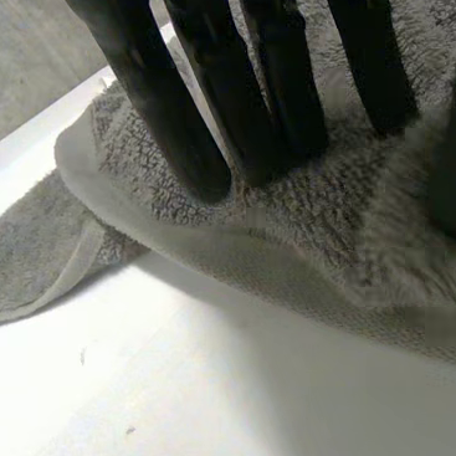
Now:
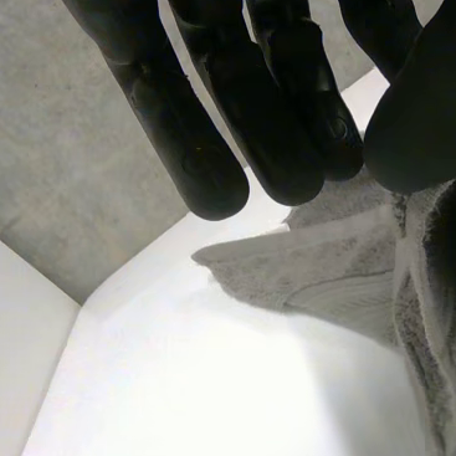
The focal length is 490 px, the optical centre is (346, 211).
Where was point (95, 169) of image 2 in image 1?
out of view
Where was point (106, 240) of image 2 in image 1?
out of view
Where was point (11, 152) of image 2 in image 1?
out of view
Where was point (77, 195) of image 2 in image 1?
out of view
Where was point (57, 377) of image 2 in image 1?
out of view
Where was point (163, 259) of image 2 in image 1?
out of view
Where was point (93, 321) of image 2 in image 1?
out of view
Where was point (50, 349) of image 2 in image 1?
out of view
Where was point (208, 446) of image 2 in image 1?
out of view
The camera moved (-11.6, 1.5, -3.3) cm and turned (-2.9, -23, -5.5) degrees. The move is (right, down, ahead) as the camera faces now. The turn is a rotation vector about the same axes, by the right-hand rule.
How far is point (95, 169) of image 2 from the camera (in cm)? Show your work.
Same point in image 1: out of view, so can't triangulate
Depth by eye ≈ 64.1 cm
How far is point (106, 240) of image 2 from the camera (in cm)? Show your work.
Same point in image 1: out of view, so can't triangulate
Depth by eye ≈ 67.4 cm
